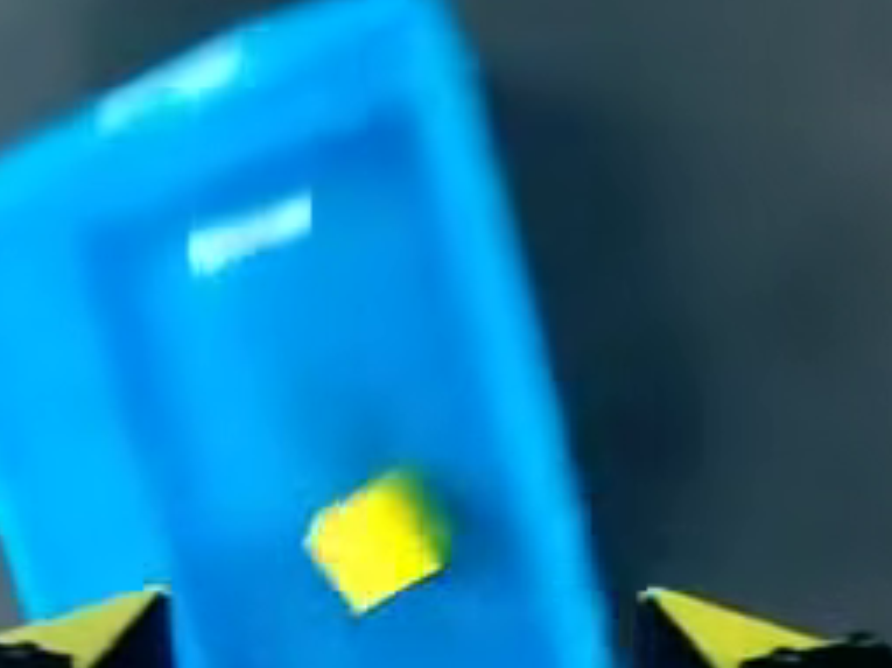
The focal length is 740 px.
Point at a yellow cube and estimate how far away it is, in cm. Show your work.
Location: (379, 540)
Edges: (351, 493), (406, 590)
Apparent span = √((406 − 351)² + (590 − 493)²) = 112 px
Real span ≈ 3.3 cm
Depth = focal length × real span / apparent span = 740 × 3.3 / 112 = 21.8 cm
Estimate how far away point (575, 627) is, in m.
0.161
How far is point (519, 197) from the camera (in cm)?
21.8
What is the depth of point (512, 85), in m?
0.214
